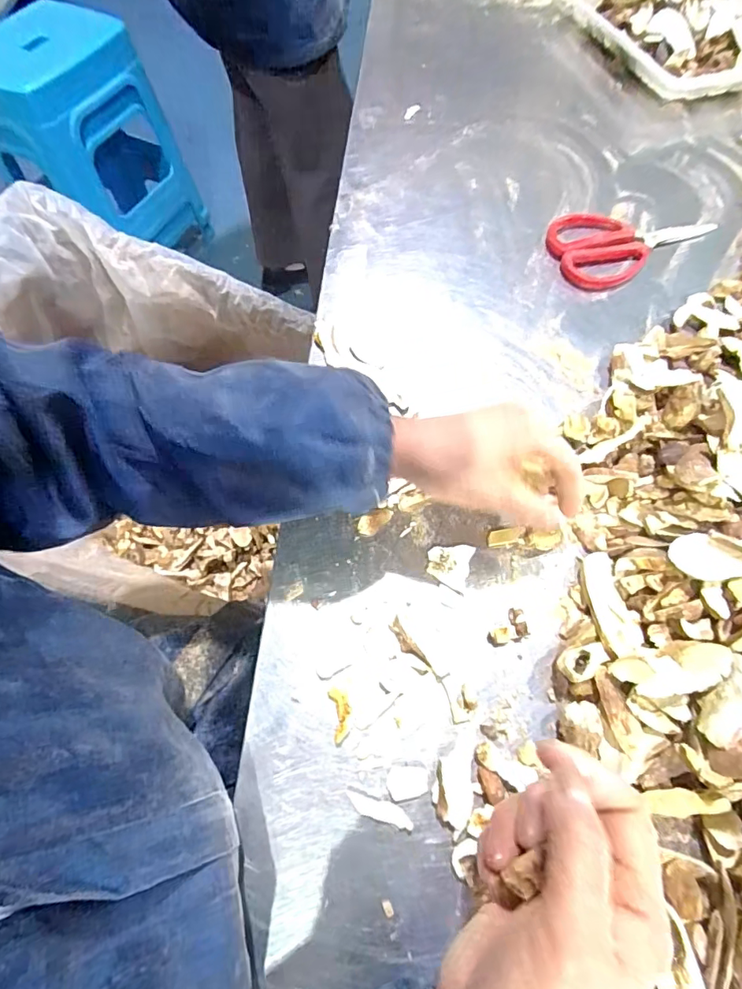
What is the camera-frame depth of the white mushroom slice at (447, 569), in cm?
34.1
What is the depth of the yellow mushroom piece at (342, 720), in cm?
30.2
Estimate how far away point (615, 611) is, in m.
0.312
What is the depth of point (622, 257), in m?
0.469
